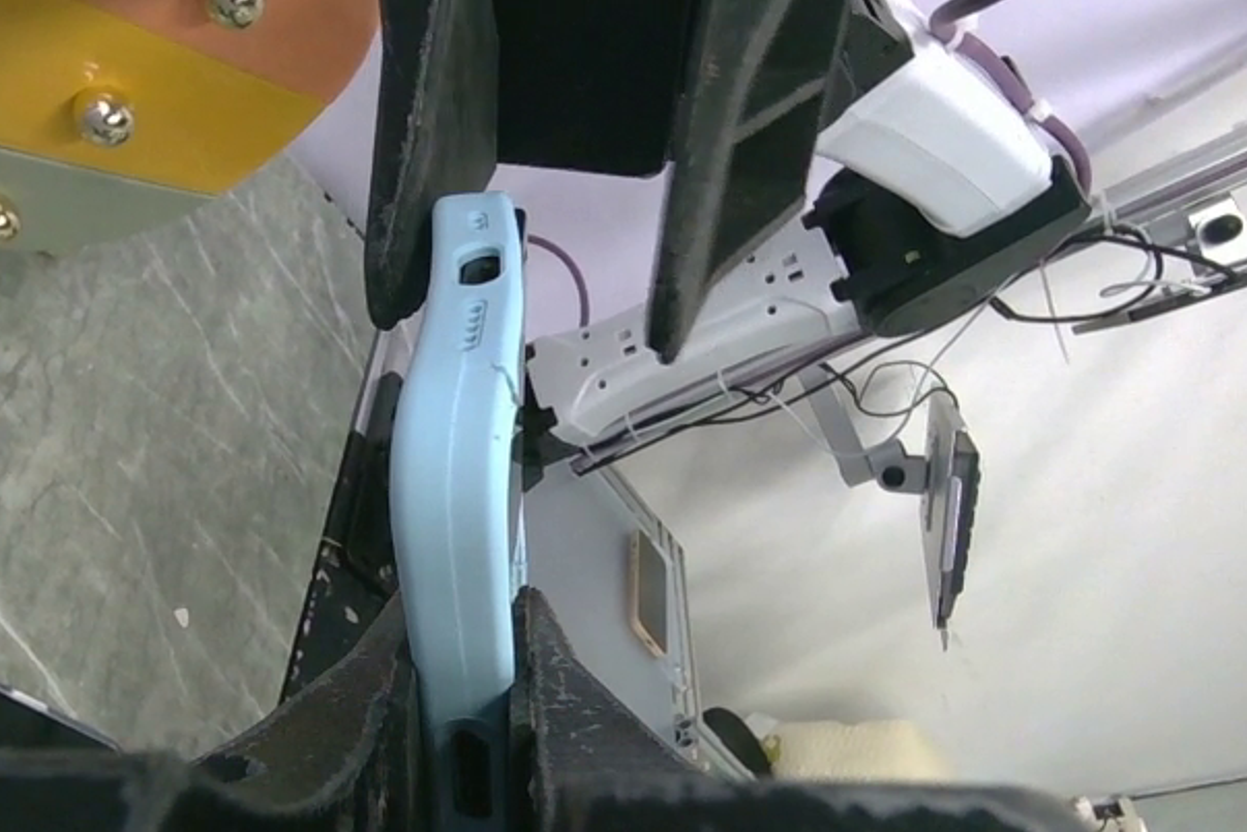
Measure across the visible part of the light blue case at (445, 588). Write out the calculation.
Actual size ≈ 1.1 cm
Endpoints: (402, 588), (513, 588)
Size in pixels = 513 - 402 = 111 px
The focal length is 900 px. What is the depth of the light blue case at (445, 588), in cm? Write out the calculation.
Distance = focal length × actual size / size in pixels = 900 × 1.1 / 111 = 8.9 cm
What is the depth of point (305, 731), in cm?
8.5
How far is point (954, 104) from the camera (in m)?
0.35
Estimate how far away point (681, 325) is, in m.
0.13
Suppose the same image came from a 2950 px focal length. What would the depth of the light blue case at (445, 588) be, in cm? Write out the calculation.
Distance = focal length × actual size / size in pixels = 2950 × 1.1 / 111 = 29.2 cm
